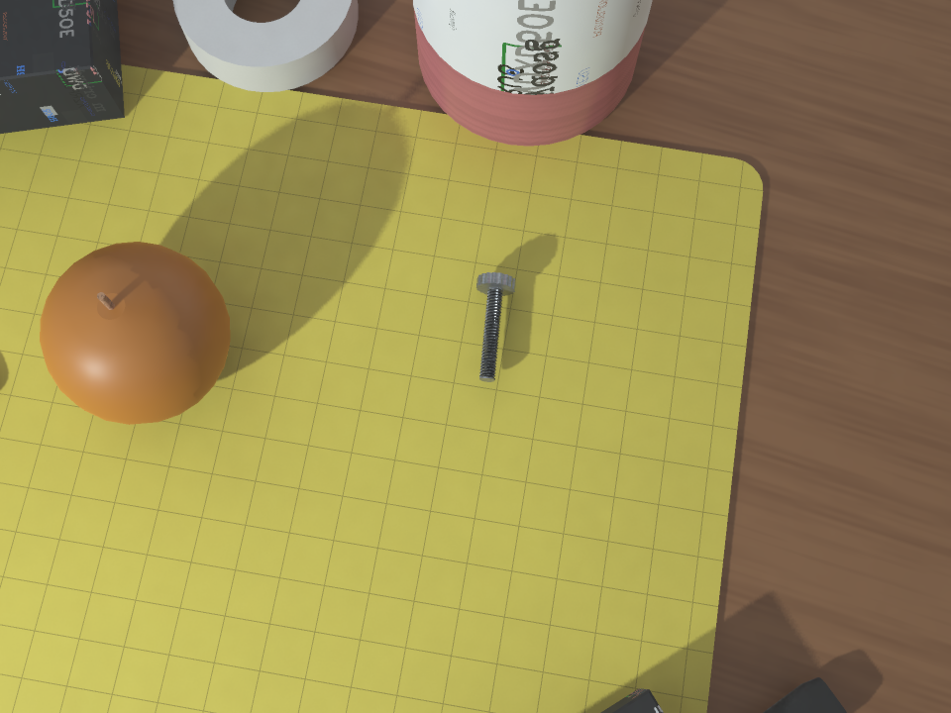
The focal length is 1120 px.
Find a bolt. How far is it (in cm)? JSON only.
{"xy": [492, 318], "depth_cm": 40.9}
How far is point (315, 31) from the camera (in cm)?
43.1
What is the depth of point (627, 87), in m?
0.444
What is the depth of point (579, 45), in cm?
37.3
